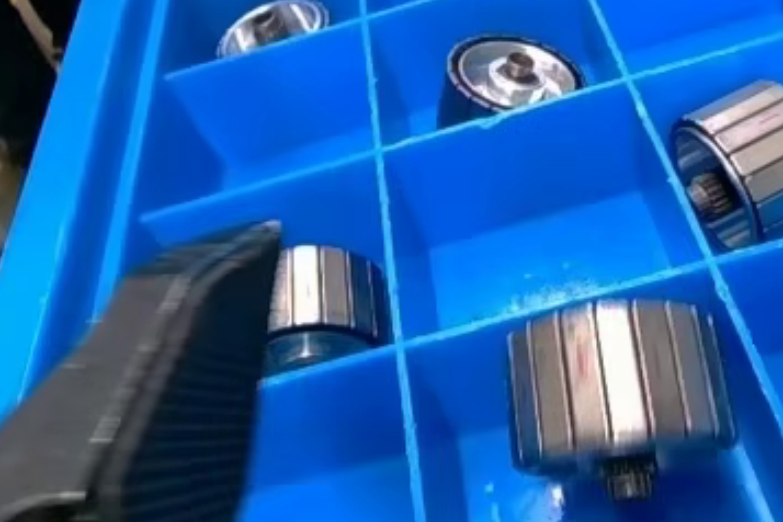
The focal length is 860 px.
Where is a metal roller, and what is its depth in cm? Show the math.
Location: (615, 378)
Edge pixels: (512, 405), (727, 394)
Apparent span = √((727 - 512)² + (405 - 394)²) = 215 px
Real span ≈ 3.4 cm
Distance from the camera = focal length × real span / apparent span = 860 × 3.4 / 215 = 13.6 cm
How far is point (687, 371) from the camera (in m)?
0.135
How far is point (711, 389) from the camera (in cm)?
13.5
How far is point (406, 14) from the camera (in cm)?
20.8
